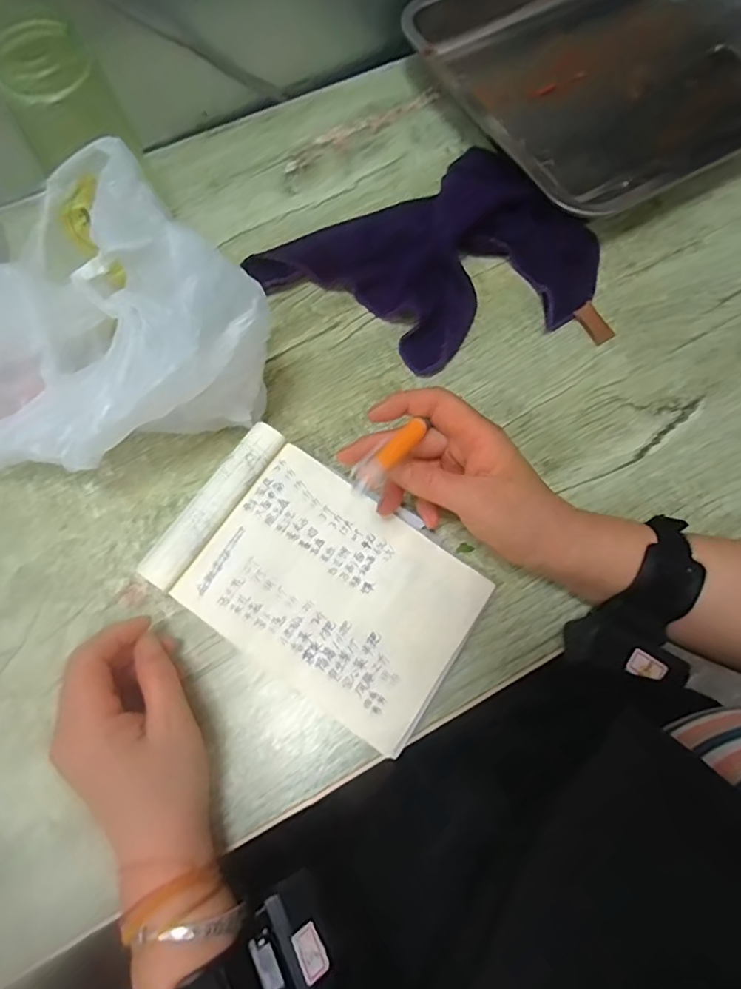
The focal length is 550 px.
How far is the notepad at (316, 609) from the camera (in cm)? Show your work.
Edges: (196, 496), (446, 674)
Physical span ≈ 20.3 cm
Apparent span = √((446 − 196)² + (674 − 496)²) = 307 px
Depth = focal length × physical span ÷ apparent span = 550 × 20.3 ÷ 307 = 36.4 cm
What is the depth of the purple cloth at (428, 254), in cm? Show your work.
Edges: (242, 267), (598, 243)
Physical span ≈ 28.8 cm
Apparent span = √((598 − 242)² + (267 − 243)²) = 357 px
Depth = focal length × physical span ÷ apparent span = 550 × 28.8 ÷ 357 = 44.4 cm
